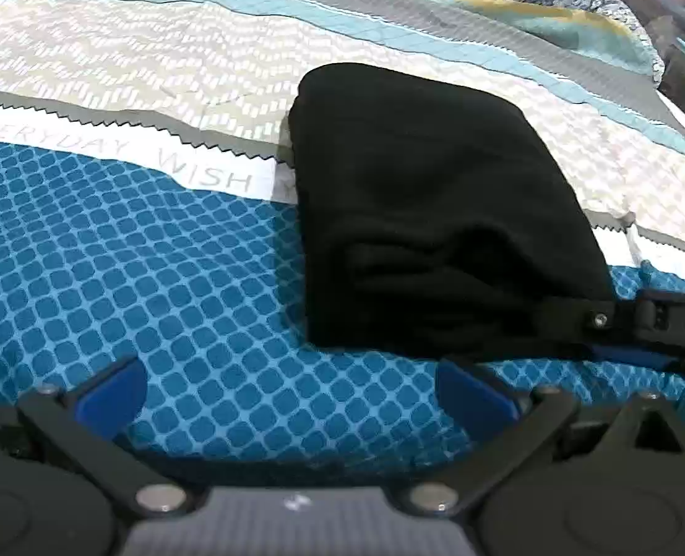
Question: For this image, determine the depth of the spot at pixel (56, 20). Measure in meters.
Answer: Roughly 0.362 m.

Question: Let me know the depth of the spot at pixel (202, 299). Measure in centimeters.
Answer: It's roughly 21.1 cm from the lens.

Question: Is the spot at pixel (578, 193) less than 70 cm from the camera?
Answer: Yes

